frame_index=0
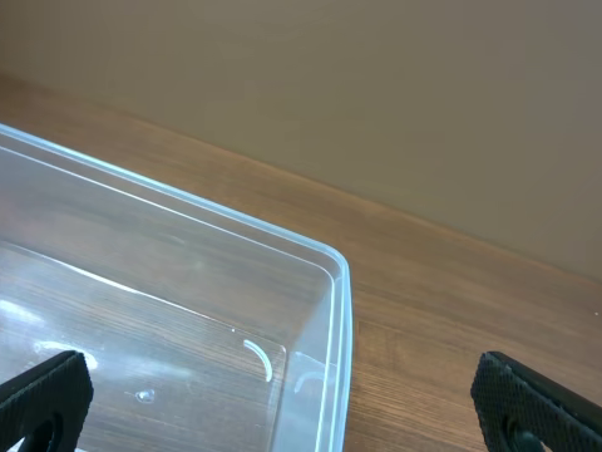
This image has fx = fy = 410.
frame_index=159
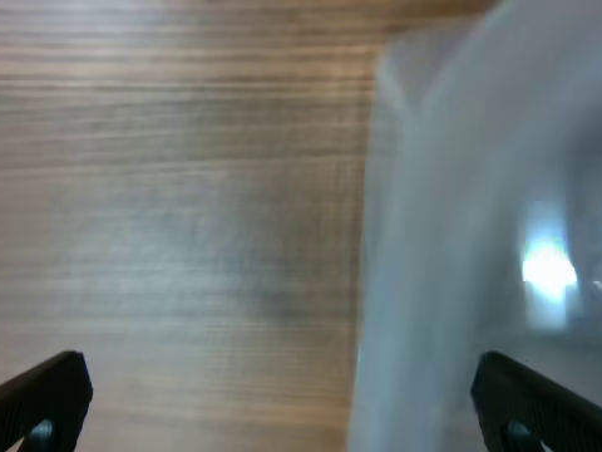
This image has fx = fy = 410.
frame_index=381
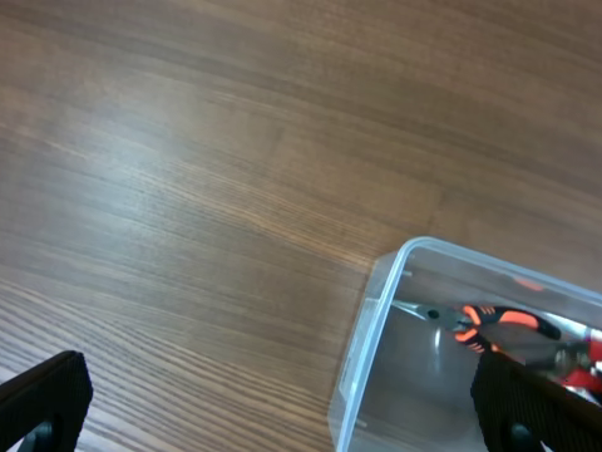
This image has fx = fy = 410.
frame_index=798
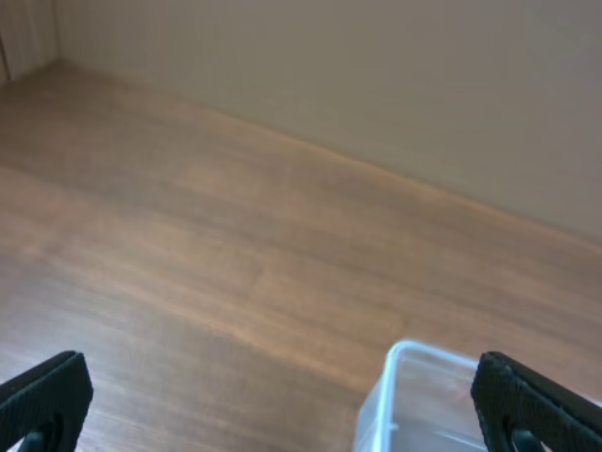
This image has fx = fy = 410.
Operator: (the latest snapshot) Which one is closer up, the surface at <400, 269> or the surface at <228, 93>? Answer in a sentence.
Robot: The closer one is the surface at <400, 269>.
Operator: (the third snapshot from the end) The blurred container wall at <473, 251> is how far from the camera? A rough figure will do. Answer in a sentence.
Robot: Its depth is about 141 mm.
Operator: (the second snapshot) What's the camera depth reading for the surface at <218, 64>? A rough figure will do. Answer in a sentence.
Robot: It's 115 mm away.
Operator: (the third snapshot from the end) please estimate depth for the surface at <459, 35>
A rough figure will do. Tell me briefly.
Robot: Roughly 110 mm.
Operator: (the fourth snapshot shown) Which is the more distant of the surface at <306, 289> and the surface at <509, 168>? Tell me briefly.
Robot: The surface at <509, 168>.
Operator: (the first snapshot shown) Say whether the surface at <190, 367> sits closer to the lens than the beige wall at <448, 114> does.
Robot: Yep
